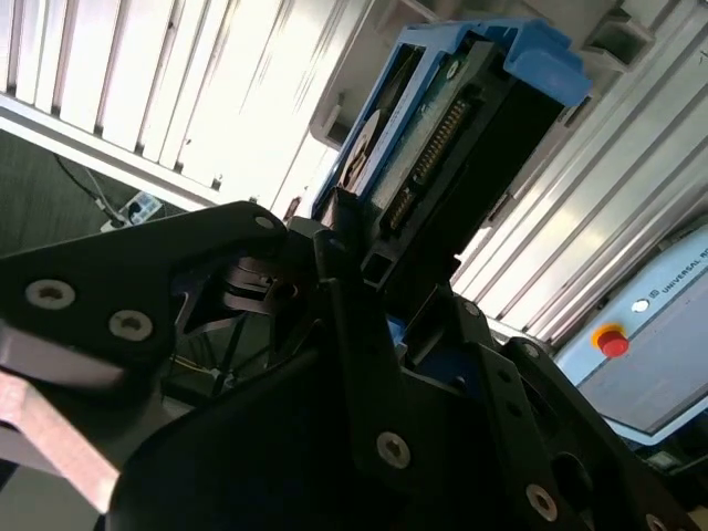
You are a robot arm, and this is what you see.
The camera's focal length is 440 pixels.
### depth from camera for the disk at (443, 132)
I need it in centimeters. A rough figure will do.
It's roughly 12 cm from the lens.

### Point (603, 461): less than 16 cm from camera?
yes

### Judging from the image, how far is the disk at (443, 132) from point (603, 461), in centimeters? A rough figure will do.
Somewhere around 9 cm.

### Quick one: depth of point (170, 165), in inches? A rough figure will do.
Maybe 17 in.

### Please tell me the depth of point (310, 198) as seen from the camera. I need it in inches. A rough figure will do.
About 18 in from the camera.

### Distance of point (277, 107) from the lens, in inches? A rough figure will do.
The depth is 16 in.

